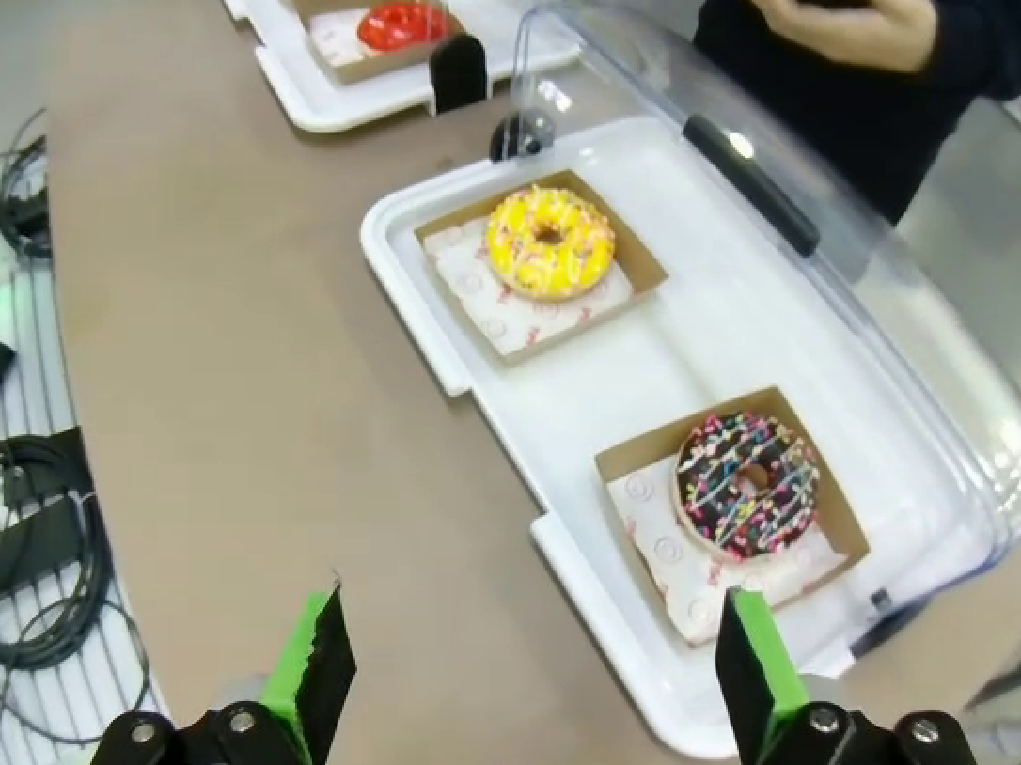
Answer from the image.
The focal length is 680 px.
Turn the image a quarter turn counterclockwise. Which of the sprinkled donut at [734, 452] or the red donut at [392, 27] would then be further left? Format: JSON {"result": "the red donut"}
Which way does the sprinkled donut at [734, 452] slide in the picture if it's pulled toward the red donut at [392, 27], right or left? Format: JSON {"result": "left"}
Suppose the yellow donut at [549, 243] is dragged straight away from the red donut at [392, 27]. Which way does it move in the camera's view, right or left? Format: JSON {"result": "right"}
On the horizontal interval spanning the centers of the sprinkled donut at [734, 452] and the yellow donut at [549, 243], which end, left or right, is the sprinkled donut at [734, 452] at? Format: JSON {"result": "right"}
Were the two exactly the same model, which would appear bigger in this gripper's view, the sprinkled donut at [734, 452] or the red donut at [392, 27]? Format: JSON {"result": "the sprinkled donut"}
